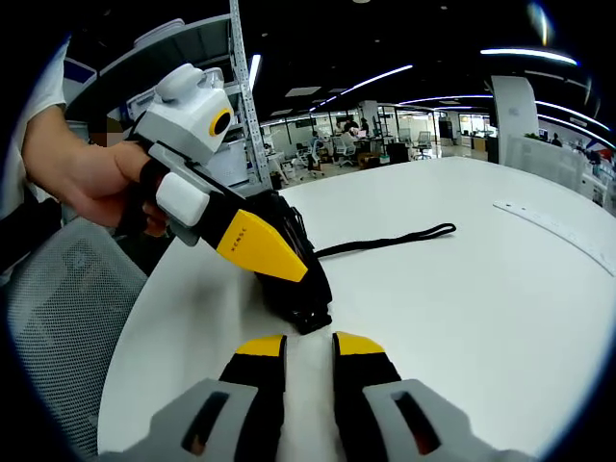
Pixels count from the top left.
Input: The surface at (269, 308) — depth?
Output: Roughly 16.4 centimetres from the viewpoint.
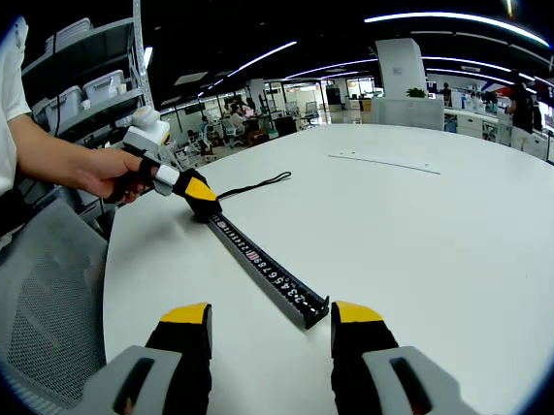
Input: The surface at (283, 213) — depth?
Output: Roughly 31.0 centimetres from the viewpoint.
